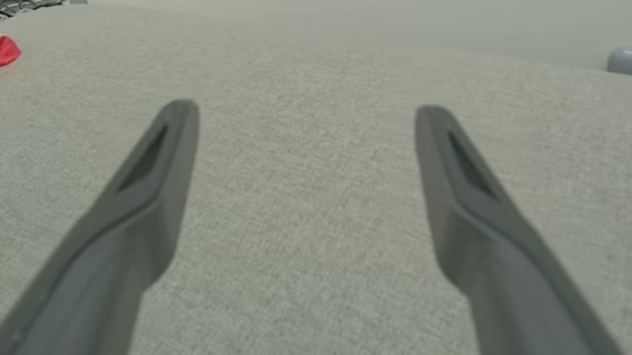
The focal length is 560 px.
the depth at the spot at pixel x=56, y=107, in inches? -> ~14.1 inches
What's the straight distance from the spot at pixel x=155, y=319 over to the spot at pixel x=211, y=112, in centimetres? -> ~14.4 centimetres
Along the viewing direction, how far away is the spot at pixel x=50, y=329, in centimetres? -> ~6.5 centimetres
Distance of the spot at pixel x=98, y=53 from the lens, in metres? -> ~0.427 metres
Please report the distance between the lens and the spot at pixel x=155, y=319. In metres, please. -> ~0.219 metres
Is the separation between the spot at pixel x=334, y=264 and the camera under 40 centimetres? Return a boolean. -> true
